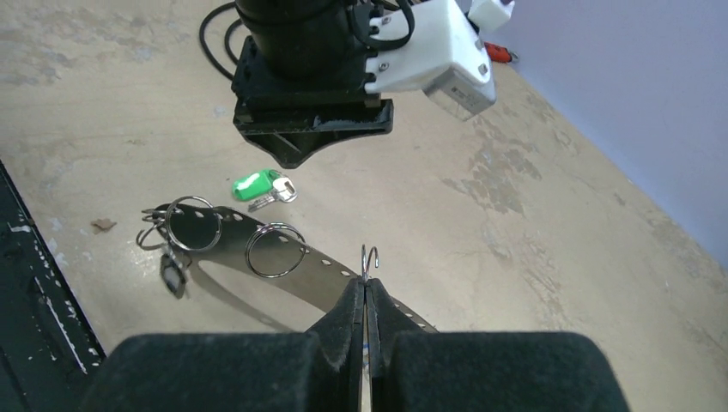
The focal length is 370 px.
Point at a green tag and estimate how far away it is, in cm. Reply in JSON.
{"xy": [251, 186], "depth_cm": 35.4}
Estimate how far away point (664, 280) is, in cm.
50.4
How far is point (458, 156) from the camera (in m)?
0.490
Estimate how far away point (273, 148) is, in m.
0.278
